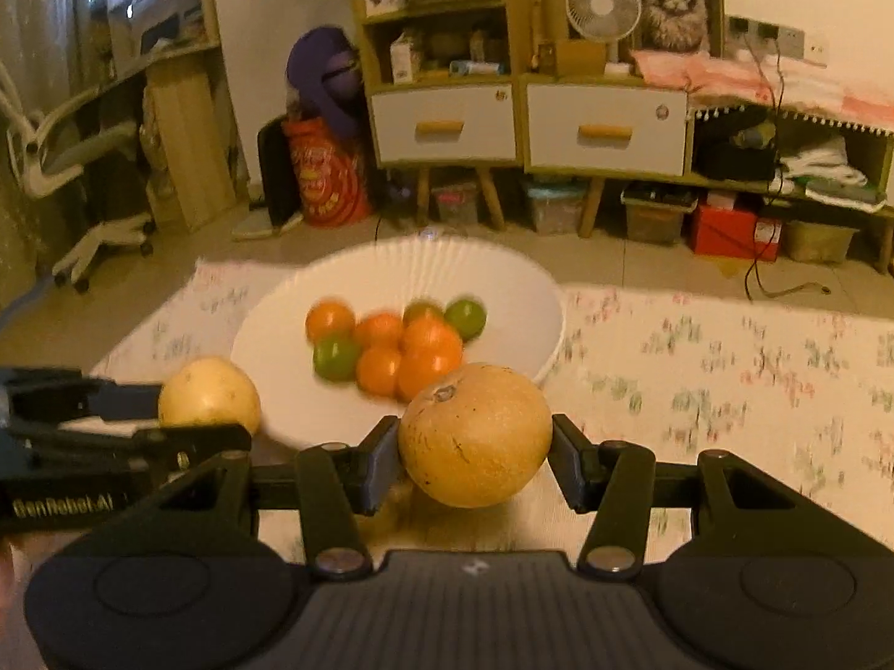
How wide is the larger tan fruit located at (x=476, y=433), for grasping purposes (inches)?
about 1.7 in

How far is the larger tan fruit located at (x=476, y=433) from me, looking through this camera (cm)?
about 11.9 cm

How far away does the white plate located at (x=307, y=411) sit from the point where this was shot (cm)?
about 24.2 cm

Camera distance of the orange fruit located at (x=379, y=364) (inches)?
about 10.3 in

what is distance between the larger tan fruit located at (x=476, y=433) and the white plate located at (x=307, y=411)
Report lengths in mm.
about 155 mm

